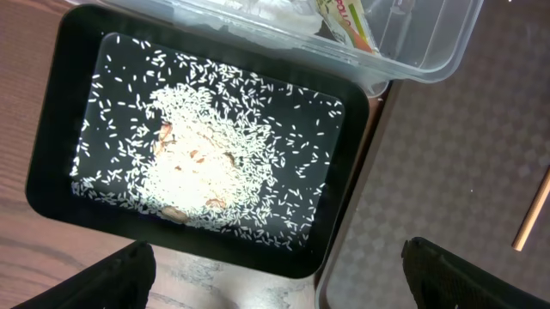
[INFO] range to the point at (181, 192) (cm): 28.5
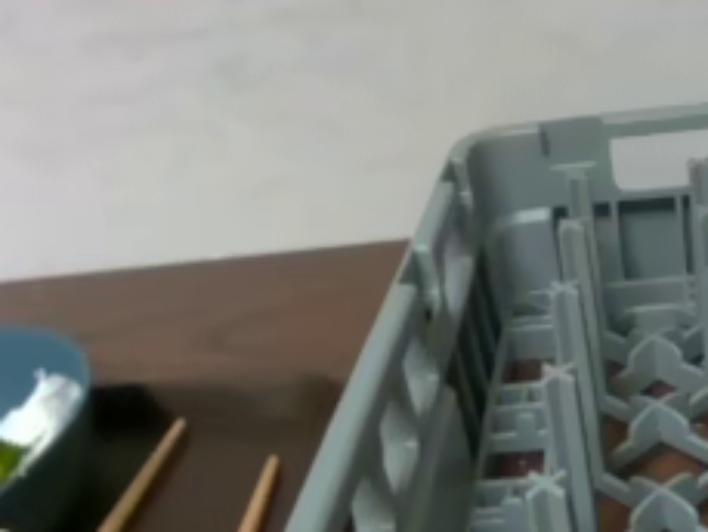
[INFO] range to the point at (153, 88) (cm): 63.5
